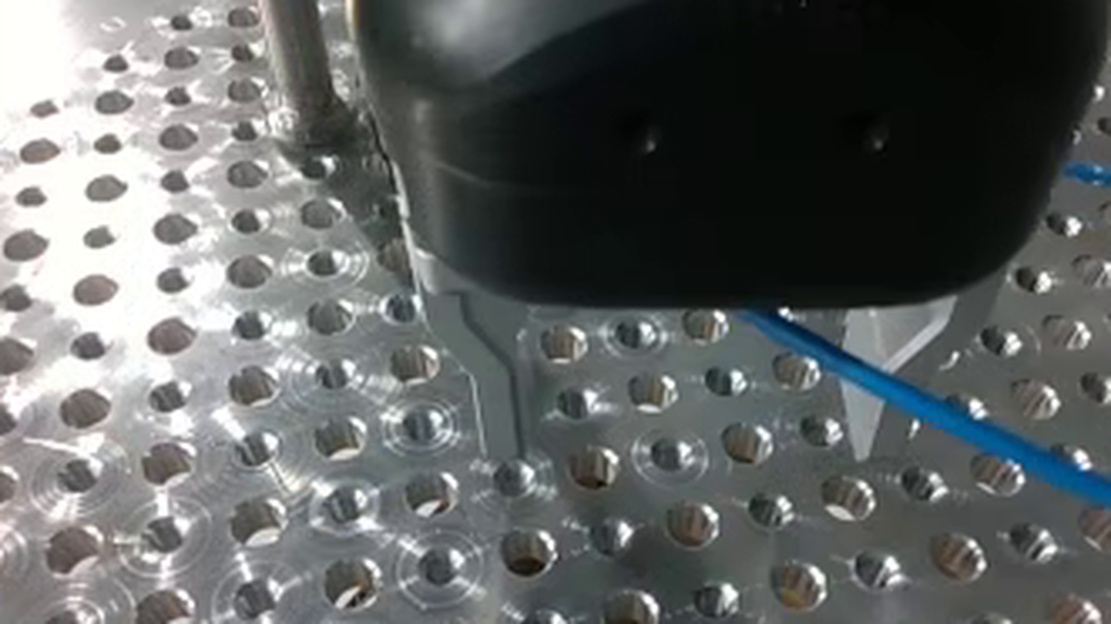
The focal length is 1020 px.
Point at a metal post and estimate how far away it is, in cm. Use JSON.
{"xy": [313, 115], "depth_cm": 22.0}
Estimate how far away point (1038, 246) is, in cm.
21.8
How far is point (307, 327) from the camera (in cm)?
19.5
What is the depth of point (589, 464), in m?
0.183
